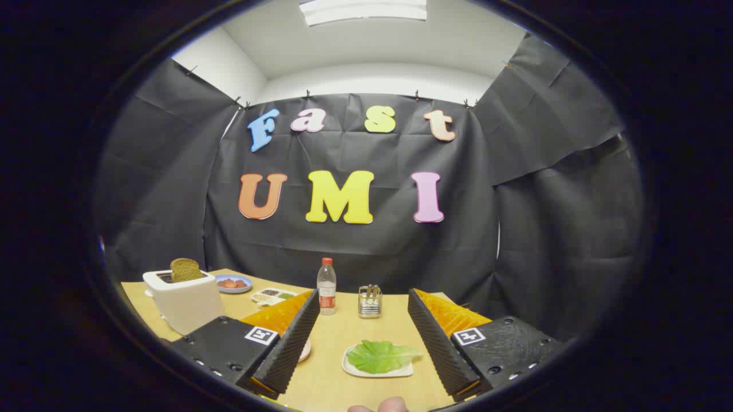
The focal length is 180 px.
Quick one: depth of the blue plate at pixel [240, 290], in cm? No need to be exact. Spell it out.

fifty-three centimetres

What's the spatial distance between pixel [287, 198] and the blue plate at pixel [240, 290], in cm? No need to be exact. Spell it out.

sixty-four centimetres

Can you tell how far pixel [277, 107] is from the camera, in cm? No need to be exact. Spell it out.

one hundred four centimetres

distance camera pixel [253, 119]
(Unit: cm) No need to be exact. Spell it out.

one hundred two centimetres

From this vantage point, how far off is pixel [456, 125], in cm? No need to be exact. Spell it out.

one hundred two centimetres

